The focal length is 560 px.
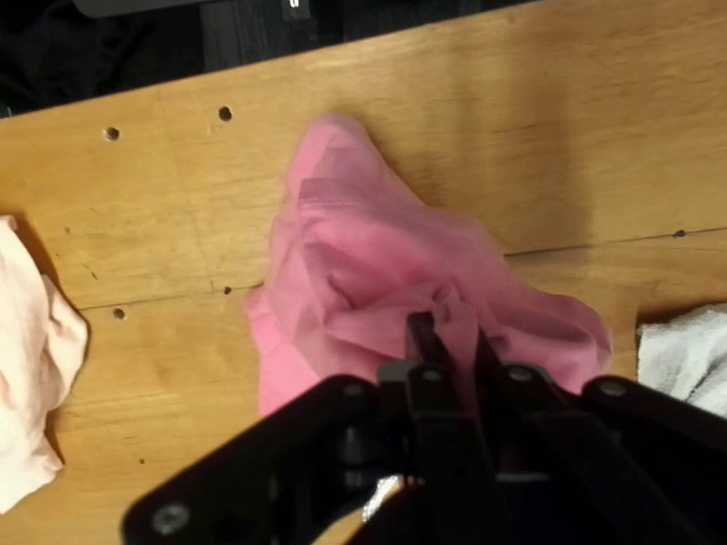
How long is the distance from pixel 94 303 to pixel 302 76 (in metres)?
0.23

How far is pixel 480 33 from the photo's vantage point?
0.32 m

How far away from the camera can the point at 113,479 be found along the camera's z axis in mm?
469

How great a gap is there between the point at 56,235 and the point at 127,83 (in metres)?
0.98

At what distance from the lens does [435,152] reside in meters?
0.34

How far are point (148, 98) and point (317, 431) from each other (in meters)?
0.31

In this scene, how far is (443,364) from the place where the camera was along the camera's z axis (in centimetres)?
13.9

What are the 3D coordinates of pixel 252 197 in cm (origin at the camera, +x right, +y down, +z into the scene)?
(-7.4, -5.0, 36.6)

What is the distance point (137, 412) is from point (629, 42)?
425 millimetres

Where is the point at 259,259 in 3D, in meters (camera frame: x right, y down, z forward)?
(-0.072, -0.009, 0.381)

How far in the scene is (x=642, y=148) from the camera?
32.5cm

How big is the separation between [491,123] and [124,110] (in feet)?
0.77

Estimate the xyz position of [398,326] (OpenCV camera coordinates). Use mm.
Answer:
(11, 17, 174)

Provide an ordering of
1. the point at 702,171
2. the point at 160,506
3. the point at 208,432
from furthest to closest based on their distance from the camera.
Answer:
1. the point at 208,432
2. the point at 702,171
3. the point at 160,506

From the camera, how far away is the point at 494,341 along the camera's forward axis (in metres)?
0.16

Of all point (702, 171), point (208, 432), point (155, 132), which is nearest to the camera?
point (702, 171)

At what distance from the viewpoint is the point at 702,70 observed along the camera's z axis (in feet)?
1.01

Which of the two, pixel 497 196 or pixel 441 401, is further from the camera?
pixel 497 196

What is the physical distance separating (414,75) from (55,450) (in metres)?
0.42

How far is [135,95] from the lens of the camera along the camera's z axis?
0.35 meters

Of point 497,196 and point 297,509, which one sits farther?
point 497,196

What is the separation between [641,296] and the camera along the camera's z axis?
355 mm
